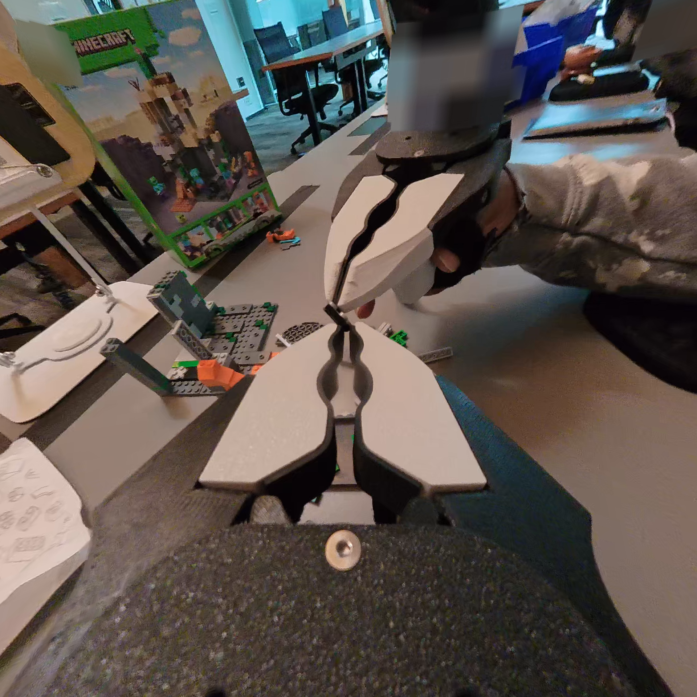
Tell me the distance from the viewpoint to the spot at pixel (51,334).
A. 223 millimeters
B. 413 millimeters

B.

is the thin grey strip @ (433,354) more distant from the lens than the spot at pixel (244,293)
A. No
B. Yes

A.

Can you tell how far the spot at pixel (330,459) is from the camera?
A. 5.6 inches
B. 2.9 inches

B.

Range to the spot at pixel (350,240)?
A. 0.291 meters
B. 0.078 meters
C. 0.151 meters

C.

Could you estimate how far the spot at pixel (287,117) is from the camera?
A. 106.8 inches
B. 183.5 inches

B.

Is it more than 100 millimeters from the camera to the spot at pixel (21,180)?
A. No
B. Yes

B.

